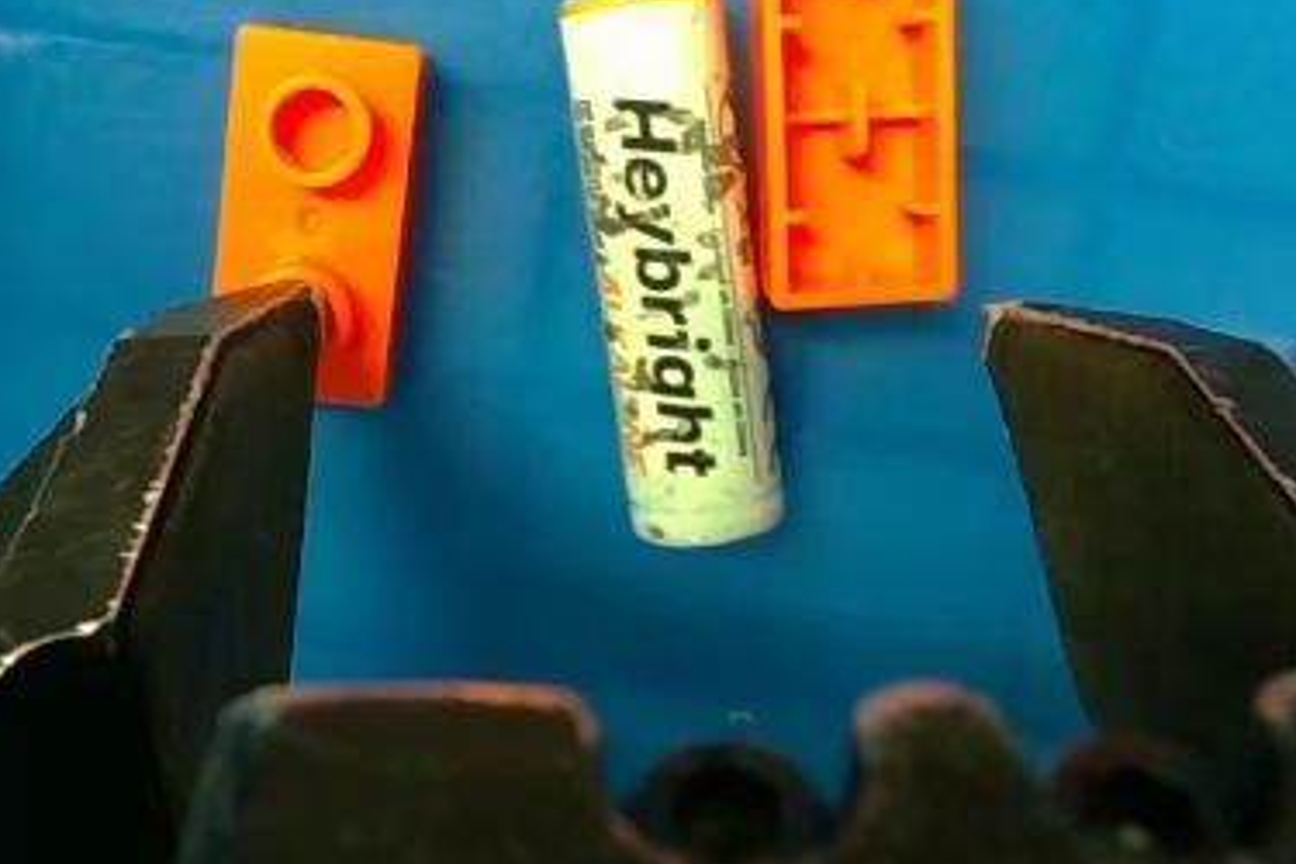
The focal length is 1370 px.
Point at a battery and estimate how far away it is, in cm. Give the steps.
Position in the image: (644, 43)
Edge pixels: (598, 273), (752, 251)
Size in the image = √((752 − 598)² + (273 − 251)²) = 156 px
Real size ≈ 1.4 cm
Depth = focal length × real size ÷ size in the image = 1370 × 1.4 ÷ 156 = 12.3 cm
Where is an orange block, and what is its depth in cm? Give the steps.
Position in the image: (323, 105)
Edge pixels: (221, 206), (403, 226)
Size in the image = √((403 − 221)² + (226 − 206)²) = 183 px
Real size ≈ 1.6 cm
Depth = focal length × real size ÷ size in the image = 1370 × 1.6 ÷ 183 = 12.0 cm
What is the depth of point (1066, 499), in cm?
11.3
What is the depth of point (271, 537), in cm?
10.6
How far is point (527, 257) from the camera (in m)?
0.13
